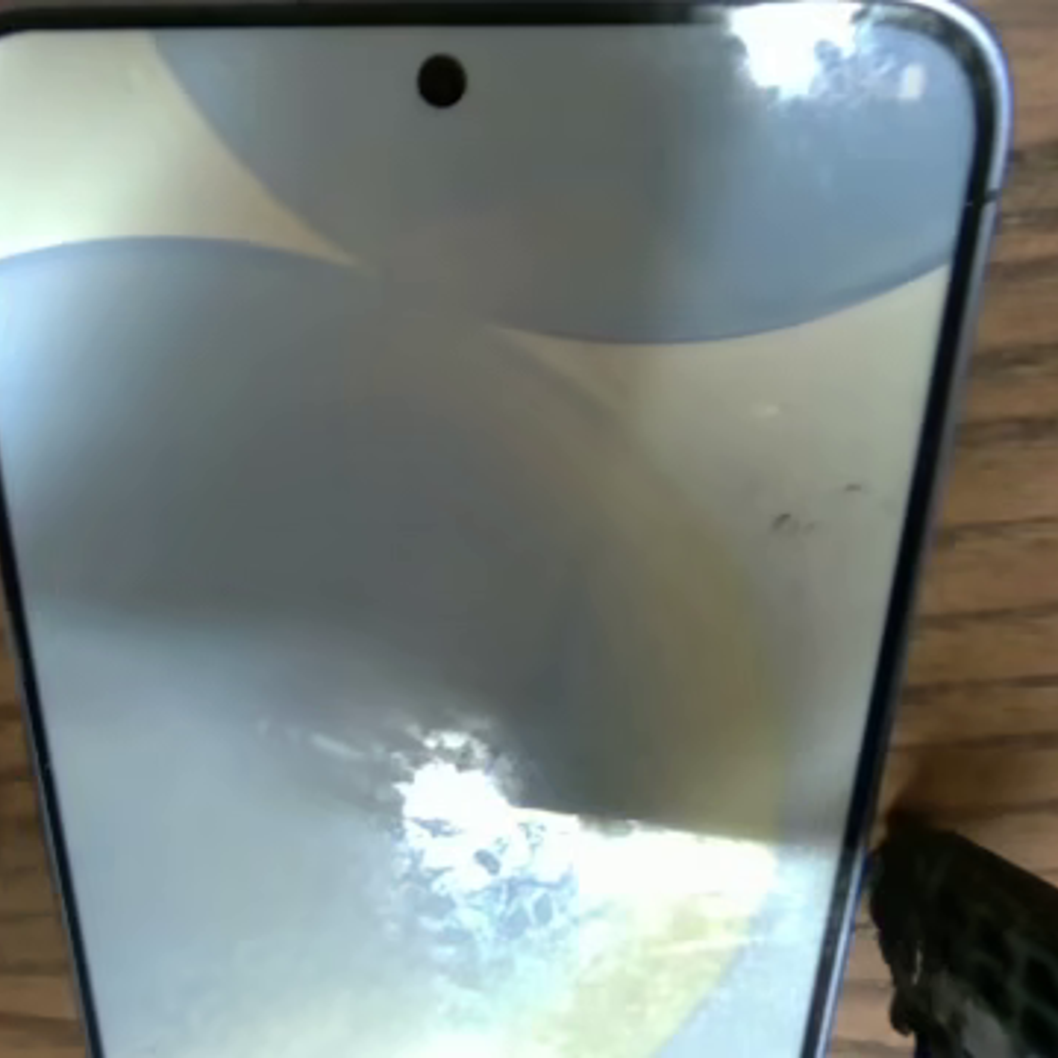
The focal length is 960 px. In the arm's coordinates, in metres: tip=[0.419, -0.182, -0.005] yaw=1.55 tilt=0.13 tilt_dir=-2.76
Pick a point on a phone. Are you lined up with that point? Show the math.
Phone: pixel (459, 292)
Where the gripper would land: (431, 865)
Gap right in the image ≈ 0.002 m
Gap up in the image ≈ 0.056 m
Image right, in the arm's axes = (cos(yaw), sin(yaw)) = (cos(1.55), sin(1.55)) = (0.021, 1.000)
Image up, in the arm's axes = (-sin(yaw), cos(yaw)) = (-1.000, 0.021)
Move = gap right * image right + gap up * image up = 0.002 * (0.021, 1.000) + 0.056 * (-1.000, 0.021) = (-0.056, 0.003) m
Target = tip + move = (0.419, -0.182) + (-0.056, 0.003) = (0.363, -0.179) m
Length of the move = sqrt((-0.056)^2 + 0.003^2) = 0.056 m
Lined up (within 0.02 m)? 0.056 >= 0.02, so no
